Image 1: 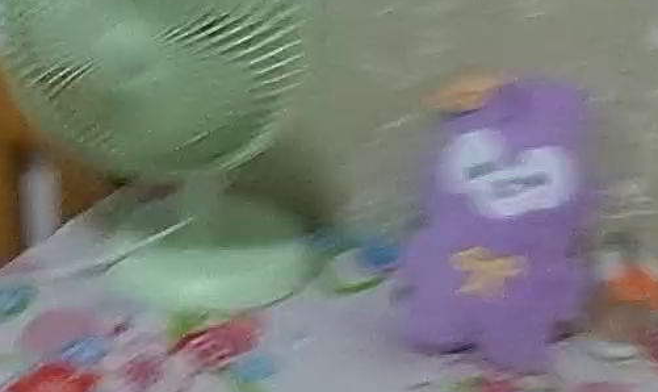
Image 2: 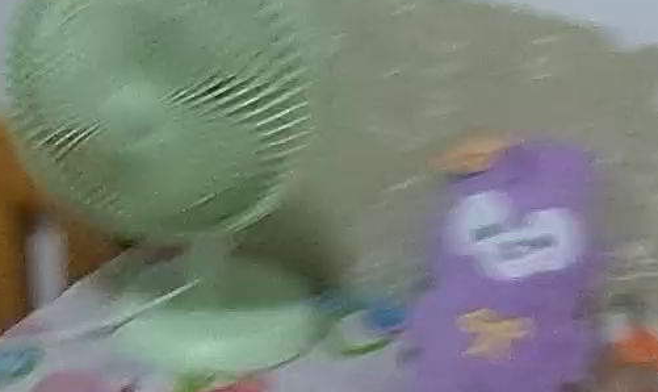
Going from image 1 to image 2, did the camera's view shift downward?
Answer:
No.
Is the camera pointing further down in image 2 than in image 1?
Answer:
No.
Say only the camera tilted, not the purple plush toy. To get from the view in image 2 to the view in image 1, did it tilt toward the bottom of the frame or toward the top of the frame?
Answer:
Toward the bottom of the frame.
